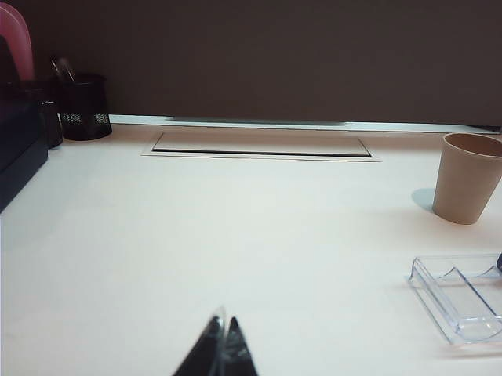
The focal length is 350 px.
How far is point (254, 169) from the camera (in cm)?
54.0
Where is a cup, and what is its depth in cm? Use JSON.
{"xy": [469, 174], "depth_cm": 38.8}
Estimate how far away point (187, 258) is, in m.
0.353
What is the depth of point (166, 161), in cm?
55.2
